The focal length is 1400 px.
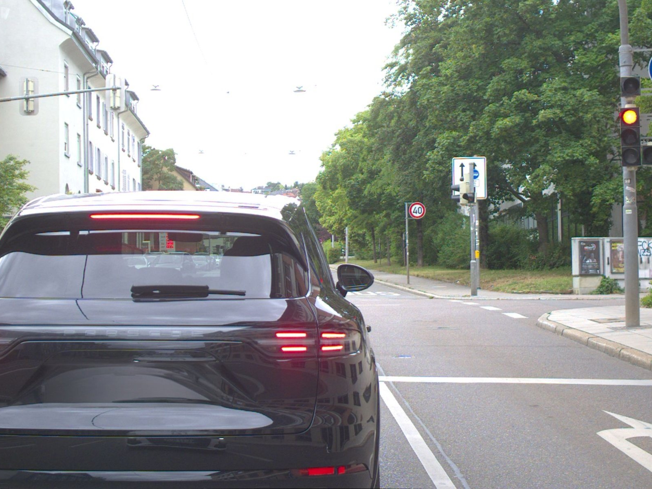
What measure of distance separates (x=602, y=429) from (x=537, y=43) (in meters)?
32.3

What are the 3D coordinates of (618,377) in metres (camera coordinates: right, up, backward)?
(3.09, -1.39, -14.83)

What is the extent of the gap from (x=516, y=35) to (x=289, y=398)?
1499 inches

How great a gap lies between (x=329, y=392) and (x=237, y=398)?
364 millimetres

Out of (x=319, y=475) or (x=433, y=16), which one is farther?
(x=433, y=16)

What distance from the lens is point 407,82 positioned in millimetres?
53352

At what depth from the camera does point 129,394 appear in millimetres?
5295

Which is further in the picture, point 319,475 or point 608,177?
point 608,177

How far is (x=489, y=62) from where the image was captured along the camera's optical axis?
43845 mm

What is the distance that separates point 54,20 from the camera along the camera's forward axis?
68.4 m

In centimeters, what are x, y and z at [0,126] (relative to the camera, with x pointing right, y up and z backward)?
(-1537, 554, -6560)

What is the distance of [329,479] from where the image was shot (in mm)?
5343

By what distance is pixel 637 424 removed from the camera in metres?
11.1

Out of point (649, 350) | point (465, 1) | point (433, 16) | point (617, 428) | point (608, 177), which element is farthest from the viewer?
point (433, 16)

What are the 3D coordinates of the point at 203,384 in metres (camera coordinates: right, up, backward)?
(-0.47, -0.53, -5.29)

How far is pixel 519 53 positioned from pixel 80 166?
31175 mm

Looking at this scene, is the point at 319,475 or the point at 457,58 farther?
the point at 457,58

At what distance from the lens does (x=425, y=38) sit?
53.9 metres

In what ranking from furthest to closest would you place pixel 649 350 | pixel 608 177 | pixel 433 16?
pixel 433 16 > pixel 608 177 > pixel 649 350

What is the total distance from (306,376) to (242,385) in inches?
11.6

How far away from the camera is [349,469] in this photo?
17.6ft

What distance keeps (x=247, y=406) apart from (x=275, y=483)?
316mm

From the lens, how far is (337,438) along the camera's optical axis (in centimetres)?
540
